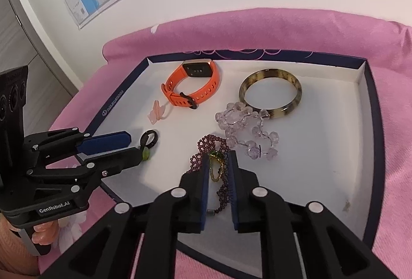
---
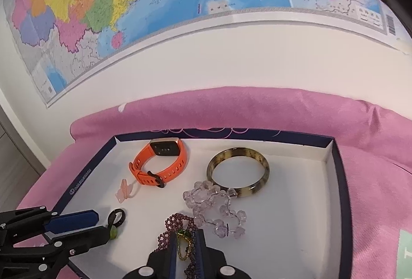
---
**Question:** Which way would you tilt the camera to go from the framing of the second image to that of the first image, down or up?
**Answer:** down

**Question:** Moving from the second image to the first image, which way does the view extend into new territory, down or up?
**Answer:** down

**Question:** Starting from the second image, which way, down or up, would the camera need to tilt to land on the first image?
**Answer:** down

